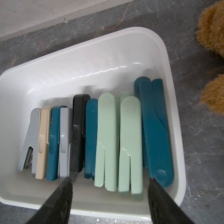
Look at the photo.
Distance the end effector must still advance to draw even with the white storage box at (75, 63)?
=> approx. 19.1 cm
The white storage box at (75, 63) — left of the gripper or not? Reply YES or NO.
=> YES
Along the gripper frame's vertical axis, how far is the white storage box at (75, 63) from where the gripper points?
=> 5.8 cm up
